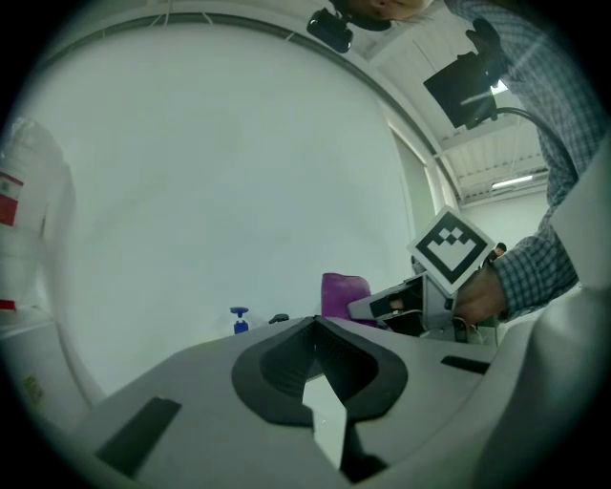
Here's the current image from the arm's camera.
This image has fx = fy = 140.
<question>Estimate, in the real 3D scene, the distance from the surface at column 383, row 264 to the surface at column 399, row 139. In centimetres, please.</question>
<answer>148.3 centimetres</answer>
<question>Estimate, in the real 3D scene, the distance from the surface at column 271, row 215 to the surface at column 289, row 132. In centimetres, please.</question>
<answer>32.4 centimetres</answer>
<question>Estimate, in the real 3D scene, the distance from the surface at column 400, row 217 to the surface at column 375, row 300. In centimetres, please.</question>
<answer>72.1 centimetres</answer>
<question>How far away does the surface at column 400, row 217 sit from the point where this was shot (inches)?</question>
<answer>27.7 inches</answer>
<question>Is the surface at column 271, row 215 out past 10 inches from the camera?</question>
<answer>yes</answer>
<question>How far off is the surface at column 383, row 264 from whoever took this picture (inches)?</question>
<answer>22.9 inches</answer>
